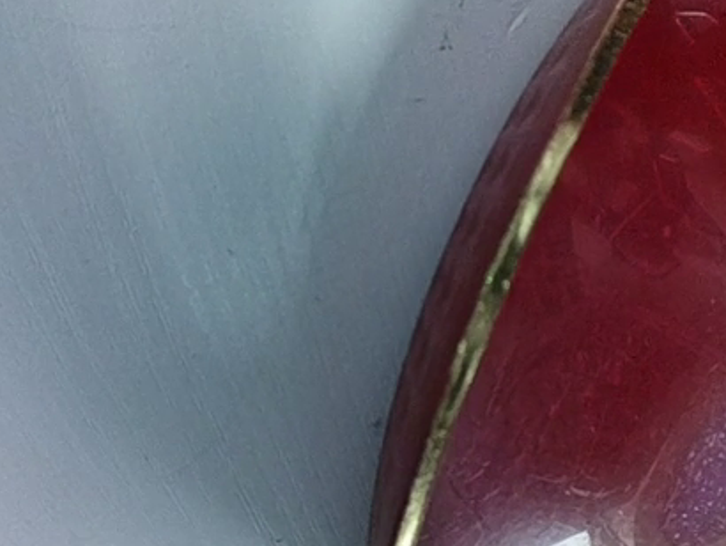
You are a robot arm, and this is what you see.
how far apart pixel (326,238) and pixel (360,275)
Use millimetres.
I'd say 7 mm.
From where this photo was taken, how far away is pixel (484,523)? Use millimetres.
93 mm from the camera.
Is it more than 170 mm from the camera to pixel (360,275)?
Nope
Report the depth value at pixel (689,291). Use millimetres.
I'd estimate 93 mm.
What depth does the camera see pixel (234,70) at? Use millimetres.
69 mm or so.
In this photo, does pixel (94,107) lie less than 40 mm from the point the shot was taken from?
Nope
